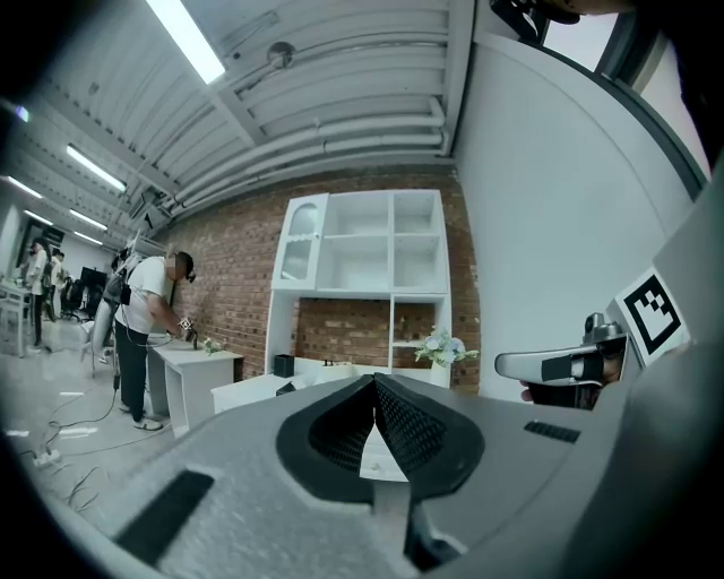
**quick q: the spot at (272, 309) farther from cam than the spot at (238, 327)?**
nope

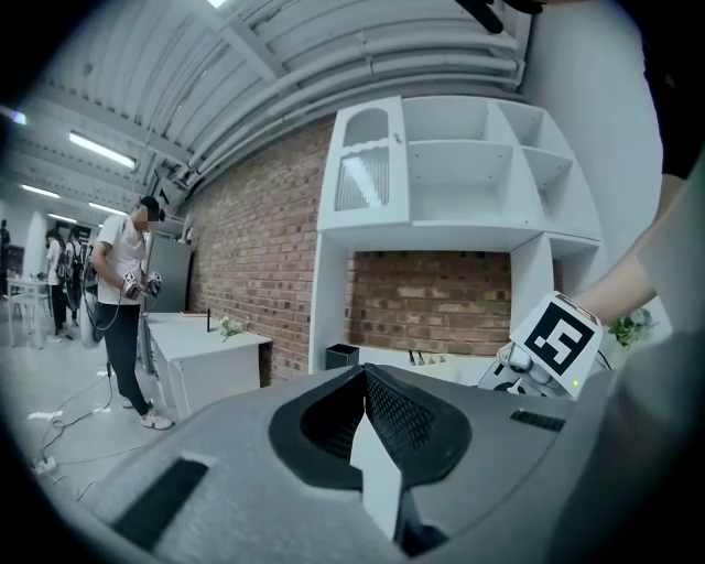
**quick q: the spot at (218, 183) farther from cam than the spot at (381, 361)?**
yep

